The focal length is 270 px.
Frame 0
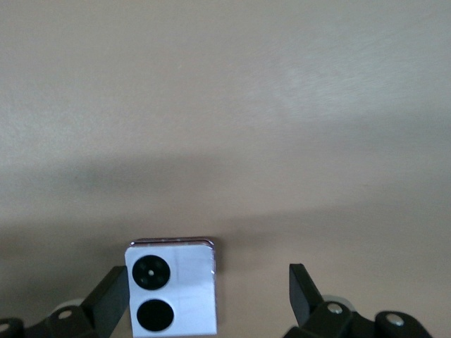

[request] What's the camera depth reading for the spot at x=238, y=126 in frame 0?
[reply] Depth: 226 millimetres.
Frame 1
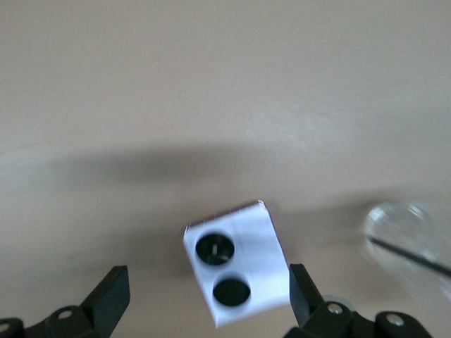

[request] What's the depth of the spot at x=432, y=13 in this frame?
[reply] Looks like 223 millimetres.
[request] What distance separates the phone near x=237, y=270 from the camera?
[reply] It's roughly 228 millimetres from the lens.
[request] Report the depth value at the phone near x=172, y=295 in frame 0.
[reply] 229 millimetres, roughly.
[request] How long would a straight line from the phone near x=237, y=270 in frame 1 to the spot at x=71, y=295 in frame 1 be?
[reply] Roughly 153 millimetres in a straight line.
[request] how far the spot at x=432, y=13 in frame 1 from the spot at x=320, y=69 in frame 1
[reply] 101 millimetres
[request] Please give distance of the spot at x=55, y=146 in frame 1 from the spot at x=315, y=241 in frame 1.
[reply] They're about 241 millimetres apart.
